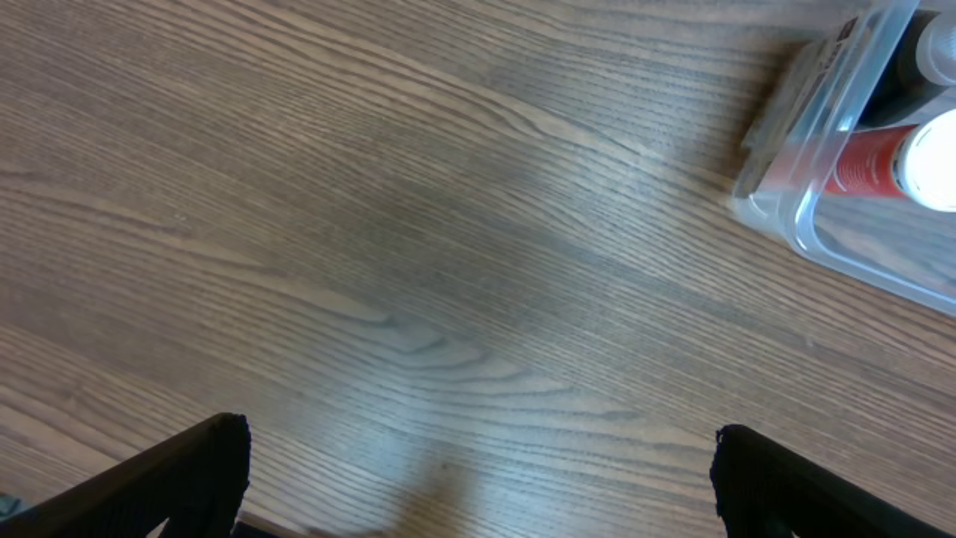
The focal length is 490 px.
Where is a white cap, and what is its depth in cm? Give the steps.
Pixel: (928, 151)
Edges: (926, 123), (926, 206)
Span in pixels = 206 - 123 = 83 px
Actual span: about 2.9 cm
Depth = focal length * actual span / span in pixels = 490 * 2.9 / 83 = 17.1 cm
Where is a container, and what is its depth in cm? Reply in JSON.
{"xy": [877, 238], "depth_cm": 29.9}
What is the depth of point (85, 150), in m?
0.328
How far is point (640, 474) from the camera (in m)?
0.342
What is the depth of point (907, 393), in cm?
31.6
